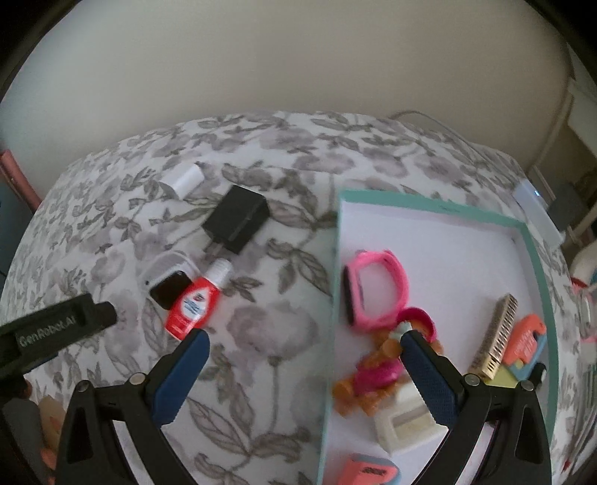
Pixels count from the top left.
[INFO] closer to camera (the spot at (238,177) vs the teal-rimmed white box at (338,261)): The teal-rimmed white box at (338,261)
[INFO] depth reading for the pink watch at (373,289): 0.172m
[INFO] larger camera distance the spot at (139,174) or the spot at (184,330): The spot at (139,174)
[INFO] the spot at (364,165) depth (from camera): 0.246m
